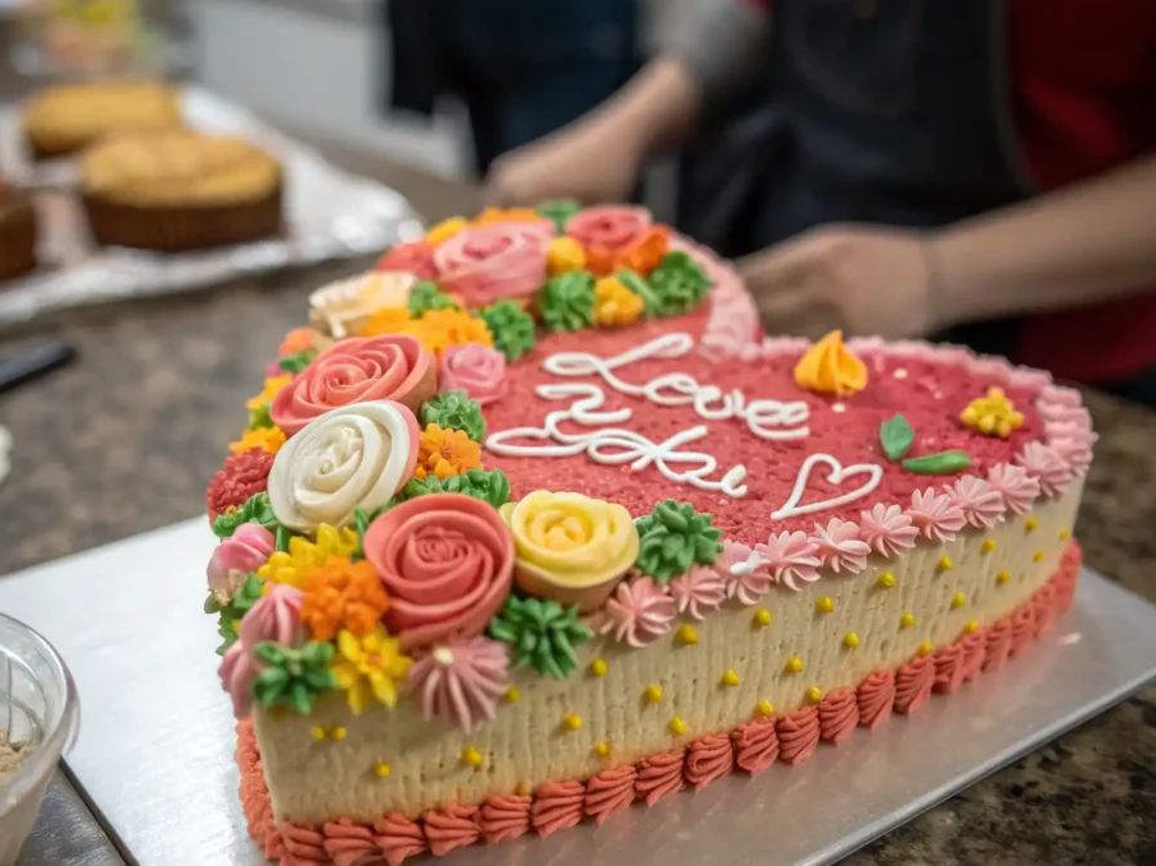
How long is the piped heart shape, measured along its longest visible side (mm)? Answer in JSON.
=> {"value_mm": 35}
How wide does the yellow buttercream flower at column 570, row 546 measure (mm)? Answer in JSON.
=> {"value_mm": 37}
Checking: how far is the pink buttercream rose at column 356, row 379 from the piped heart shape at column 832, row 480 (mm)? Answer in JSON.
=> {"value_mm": 143}
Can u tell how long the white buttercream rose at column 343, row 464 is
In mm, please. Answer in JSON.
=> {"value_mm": 47}
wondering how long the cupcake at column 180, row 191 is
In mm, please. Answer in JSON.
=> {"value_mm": 94}
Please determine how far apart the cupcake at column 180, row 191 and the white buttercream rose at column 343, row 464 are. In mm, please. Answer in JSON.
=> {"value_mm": 407}
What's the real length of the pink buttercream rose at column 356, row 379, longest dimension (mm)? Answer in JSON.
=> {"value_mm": 50}
